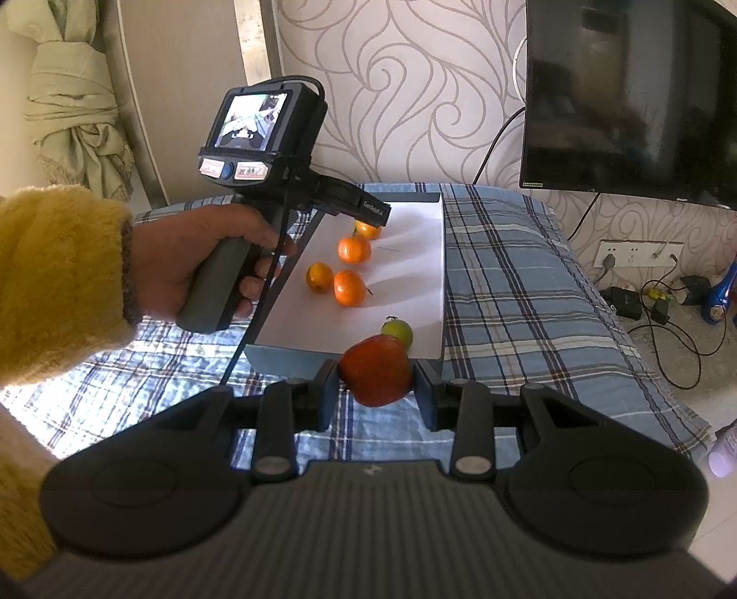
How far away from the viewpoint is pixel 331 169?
69.7cm

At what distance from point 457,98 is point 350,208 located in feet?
1.577

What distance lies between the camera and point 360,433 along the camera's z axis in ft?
0.795

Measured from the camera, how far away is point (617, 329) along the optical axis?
332 mm

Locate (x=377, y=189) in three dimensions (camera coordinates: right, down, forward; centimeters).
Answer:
(0.6, -15.5, 55.0)

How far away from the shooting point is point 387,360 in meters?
0.126

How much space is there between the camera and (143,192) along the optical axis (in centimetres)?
66.9

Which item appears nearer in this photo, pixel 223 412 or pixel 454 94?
pixel 223 412

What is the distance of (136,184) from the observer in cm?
65.1

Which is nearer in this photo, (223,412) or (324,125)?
(223,412)

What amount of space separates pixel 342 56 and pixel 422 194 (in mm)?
331

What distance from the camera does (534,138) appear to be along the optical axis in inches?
21.09

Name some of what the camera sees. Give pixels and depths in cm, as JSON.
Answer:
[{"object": "tray", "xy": [295, 358], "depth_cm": 27.5}, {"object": "blue plaid bedspread", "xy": [507, 300], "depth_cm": 35.2}]

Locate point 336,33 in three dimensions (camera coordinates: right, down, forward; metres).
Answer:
(-0.069, -0.463, 0.511)

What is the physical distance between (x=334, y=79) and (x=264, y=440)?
0.663 metres

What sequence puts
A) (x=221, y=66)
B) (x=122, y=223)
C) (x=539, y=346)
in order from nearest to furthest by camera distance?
1. (x=122, y=223)
2. (x=539, y=346)
3. (x=221, y=66)

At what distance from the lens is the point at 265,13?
445 mm

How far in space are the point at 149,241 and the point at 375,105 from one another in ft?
1.818
